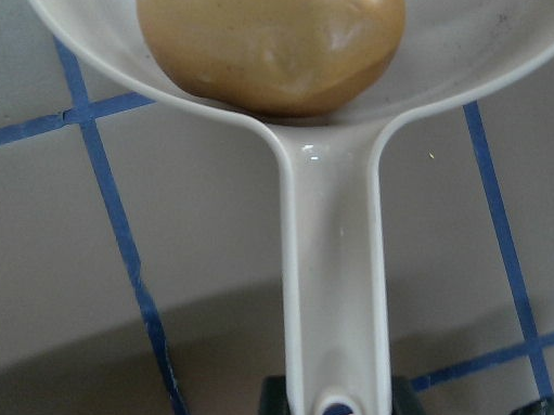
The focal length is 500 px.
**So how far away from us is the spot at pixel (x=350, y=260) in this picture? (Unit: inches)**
6.0 in, roughly.

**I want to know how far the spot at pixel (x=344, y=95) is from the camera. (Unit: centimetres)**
19.8 cm from the camera.

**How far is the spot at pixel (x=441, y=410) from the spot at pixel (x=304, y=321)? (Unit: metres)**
Straight line: 0.242 m.

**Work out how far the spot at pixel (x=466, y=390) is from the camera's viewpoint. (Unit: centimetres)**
Its depth is about 33.9 cm.

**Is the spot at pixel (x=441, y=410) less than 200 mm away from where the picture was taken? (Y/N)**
N

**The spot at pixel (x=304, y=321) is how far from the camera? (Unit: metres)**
0.147 m, roughly.

